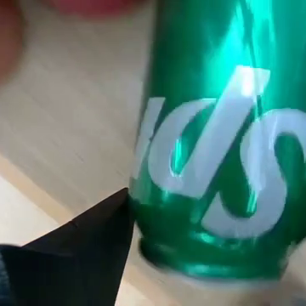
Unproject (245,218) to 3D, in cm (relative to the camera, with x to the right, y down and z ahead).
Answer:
(2.5, 1.8, 7.2)

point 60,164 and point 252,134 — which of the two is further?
point 60,164

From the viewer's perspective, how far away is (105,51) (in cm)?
16.2

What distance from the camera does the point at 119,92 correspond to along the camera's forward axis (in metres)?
0.164

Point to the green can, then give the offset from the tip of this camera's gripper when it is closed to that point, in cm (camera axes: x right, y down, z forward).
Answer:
(234, 127), offset (-0.8, -2.6, -3.7)

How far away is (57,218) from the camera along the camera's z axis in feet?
0.579

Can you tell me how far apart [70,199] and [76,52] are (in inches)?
3.38

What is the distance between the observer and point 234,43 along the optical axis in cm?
6.6

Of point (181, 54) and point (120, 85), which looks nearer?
point (181, 54)

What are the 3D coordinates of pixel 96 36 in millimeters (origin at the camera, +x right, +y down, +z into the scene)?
(-31, -65, 161)

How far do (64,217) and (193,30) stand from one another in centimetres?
14.2

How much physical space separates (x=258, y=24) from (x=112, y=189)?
13.3 centimetres

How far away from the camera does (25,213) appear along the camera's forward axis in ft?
0.580

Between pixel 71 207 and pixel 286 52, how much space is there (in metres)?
0.150

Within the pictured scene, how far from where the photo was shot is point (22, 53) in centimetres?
16.9

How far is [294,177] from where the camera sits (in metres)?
0.070

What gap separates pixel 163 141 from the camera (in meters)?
0.077

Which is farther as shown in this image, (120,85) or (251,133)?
(120,85)
